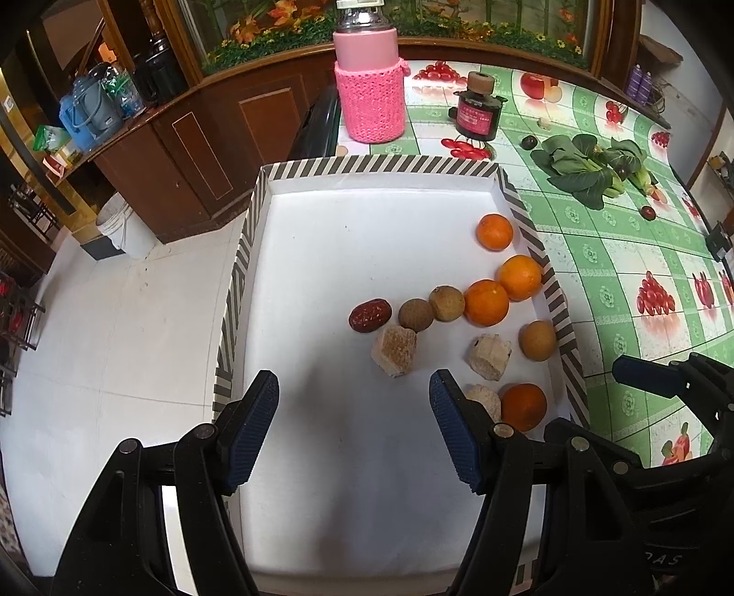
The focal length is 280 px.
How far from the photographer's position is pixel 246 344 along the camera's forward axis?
18.6 centimetres

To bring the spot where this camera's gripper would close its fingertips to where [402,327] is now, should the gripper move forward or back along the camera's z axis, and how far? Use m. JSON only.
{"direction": "forward", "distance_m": 0.042}

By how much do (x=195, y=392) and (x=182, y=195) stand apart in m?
0.890

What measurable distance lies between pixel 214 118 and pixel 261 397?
1.285 m

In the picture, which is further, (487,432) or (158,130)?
(158,130)

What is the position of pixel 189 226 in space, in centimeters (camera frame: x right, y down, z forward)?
(-87.0, -39.2, 127.8)

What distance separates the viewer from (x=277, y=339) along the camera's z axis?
0.617 feet

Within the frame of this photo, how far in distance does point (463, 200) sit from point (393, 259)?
10.0cm

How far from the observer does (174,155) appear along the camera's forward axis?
90.8 cm

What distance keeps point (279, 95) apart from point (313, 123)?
0.801 metres

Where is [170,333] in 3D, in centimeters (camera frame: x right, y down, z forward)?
(-83.4, 14.6, 108.7)

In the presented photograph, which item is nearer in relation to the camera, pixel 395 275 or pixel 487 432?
pixel 487 432

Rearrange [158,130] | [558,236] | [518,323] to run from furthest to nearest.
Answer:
[158,130], [558,236], [518,323]

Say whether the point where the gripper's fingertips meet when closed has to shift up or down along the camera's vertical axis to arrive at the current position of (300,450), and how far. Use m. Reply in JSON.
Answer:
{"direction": "down", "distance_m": 0.058}

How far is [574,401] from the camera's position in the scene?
134mm

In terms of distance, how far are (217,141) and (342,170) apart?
115.8 cm

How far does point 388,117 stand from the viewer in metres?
0.271

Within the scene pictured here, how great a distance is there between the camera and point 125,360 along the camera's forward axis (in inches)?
41.20

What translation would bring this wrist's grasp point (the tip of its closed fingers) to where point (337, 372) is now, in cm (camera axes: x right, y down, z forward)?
(-1.0, 1.1, 4.7)

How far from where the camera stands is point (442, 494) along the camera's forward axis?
13.7 cm

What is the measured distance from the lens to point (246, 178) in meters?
1.239

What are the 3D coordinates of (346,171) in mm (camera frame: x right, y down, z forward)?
(-6, -115, 234)

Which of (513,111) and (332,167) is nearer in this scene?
(332,167)

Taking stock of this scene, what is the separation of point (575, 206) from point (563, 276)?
11.1cm

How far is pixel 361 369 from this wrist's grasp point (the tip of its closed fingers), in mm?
48

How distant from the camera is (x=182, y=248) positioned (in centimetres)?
131.4

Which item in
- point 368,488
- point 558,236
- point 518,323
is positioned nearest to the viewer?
point 368,488
